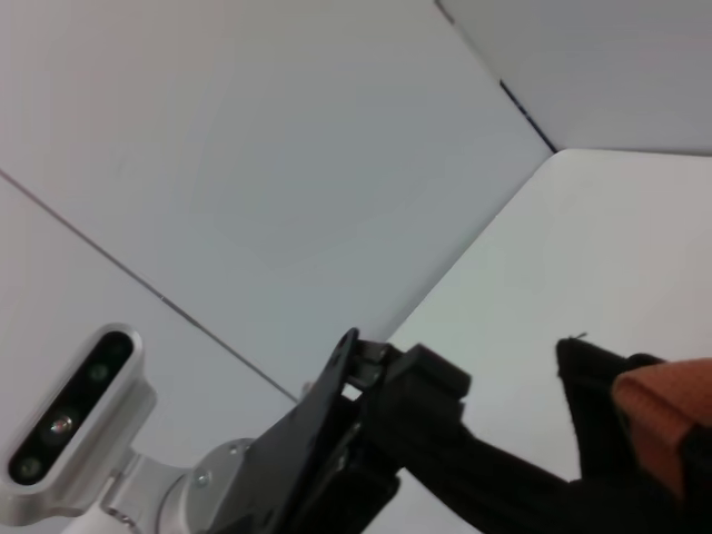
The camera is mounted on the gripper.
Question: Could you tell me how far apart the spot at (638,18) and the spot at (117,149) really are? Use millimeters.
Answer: 439

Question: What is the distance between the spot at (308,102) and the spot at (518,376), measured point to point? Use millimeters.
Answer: 327

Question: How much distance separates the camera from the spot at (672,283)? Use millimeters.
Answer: 486

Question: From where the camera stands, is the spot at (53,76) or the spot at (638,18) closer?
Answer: spot at (638,18)

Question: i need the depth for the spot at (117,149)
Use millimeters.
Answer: 605

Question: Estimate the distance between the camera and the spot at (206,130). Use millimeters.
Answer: 628

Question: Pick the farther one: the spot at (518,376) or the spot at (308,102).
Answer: spot at (308,102)

